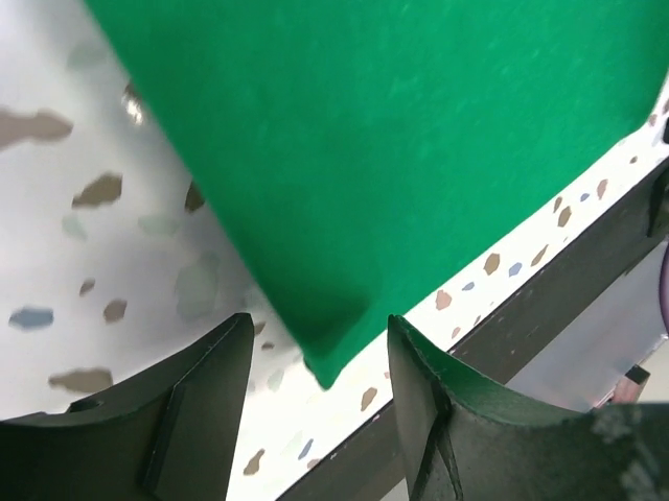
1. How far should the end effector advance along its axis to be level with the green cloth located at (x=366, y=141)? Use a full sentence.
Along the tool axis, the green cloth located at (x=366, y=141) sits beyond the tool tip by 0.035 m.
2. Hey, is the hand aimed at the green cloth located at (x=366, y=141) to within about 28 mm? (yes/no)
no
